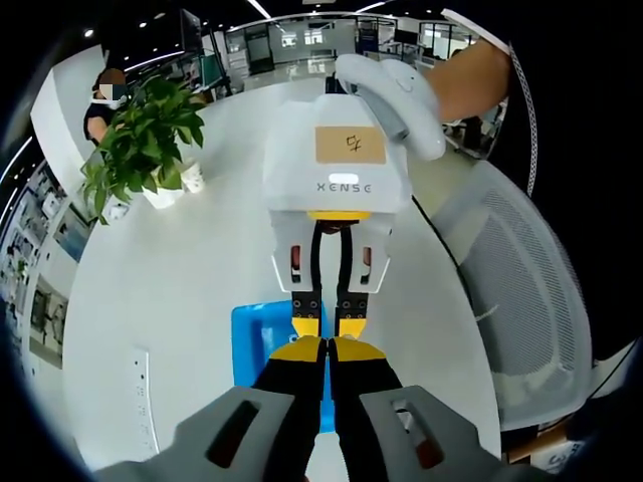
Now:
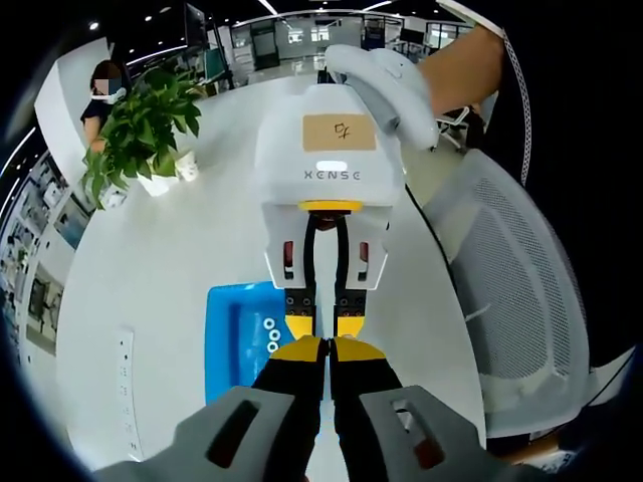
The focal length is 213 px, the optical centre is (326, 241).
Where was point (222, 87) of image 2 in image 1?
[219, 94]
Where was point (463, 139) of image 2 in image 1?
[461, 138]
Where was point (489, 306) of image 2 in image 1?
[498, 307]
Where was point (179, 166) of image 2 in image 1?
[184, 178]
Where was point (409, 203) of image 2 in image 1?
[417, 213]
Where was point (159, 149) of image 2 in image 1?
[164, 161]
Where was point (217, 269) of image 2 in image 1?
[234, 285]
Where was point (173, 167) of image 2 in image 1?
[179, 179]
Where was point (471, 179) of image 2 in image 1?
[479, 189]
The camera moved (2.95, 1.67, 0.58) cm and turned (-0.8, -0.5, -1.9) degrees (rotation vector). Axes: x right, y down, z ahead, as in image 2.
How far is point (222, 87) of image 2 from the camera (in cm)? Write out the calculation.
Match in image 1: (219, 94)
Lens distortion: too large to triangulate
Depth by eye ≈ 195.4 cm
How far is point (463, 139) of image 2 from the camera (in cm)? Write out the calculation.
Match in image 1: (461, 138)
Lens distortion: too large to triangulate
Depth by eye ≈ 178.9 cm
